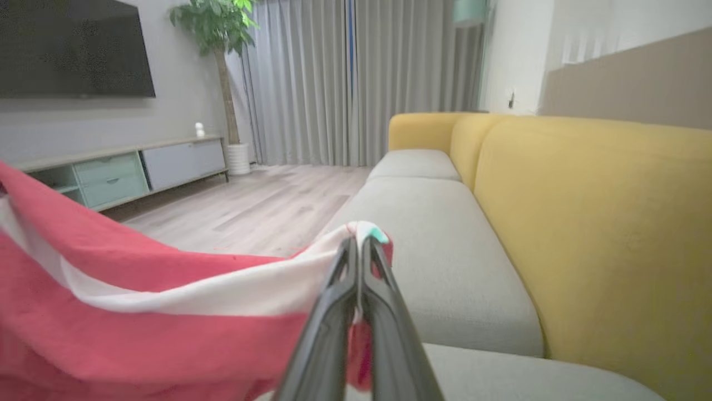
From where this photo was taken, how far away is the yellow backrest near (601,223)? Measured from the camera, the yellow backrest near (601,223) is 43cm away.
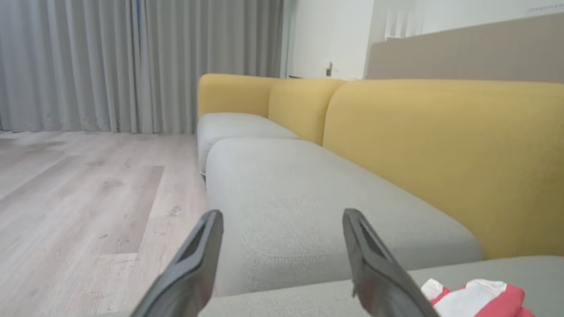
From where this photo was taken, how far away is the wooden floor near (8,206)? Measured from the camera, the wooden floor near (8,206) is 134cm away.
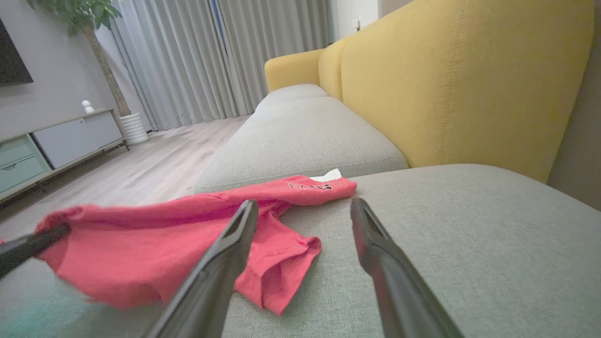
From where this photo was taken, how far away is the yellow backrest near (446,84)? Measured from the camera, the yellow backrest near (446,84) is 44cm away.
